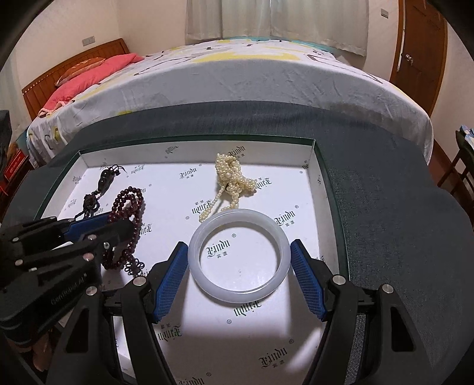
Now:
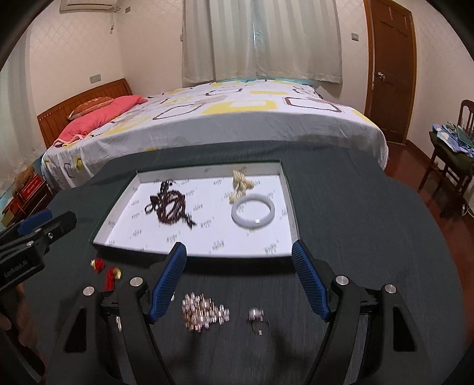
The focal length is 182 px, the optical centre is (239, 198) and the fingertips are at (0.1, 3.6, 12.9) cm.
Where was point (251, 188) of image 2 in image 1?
[250, 194]
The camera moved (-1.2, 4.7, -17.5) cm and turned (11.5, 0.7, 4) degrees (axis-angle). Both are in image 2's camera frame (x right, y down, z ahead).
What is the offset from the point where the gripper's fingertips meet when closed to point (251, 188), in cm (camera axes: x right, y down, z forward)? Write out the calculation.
Match in image 1: (250, 194)
Lens distortion: small
Without the rotation = (250, 194) rotated by (-11.5, -0.7, -4) degrees = (249, 230)
Shift in y = 230 - 188 = 42 px
Pixels from centre = 230 - 198 = 32 px
Depth = (focal length · move down - pixels from centre · move ahead) / shift = (182 · 4.7 - 32 · (-17.5)) / 42 = (855.4 - (-560)) / 42 = 1415.4 / 42 = 33.7 cm
Right of the camera = (x - centre x) · depth / focal length = (251 - 239) · 33.7 / 182 = 2.2 cm
Down from the camera = (y - centre y) · depth / focal length = (188 - 198) · 33.7 / 182 = -1.9 cm
From the fingertips = (right, down, depth) - fingertips = (2.2, -1.9, 33.7) - (0.1, 3.6, 12.9) = (2.1, -5.5, 20.8) cm
Would closing now pinch that exact spot? no
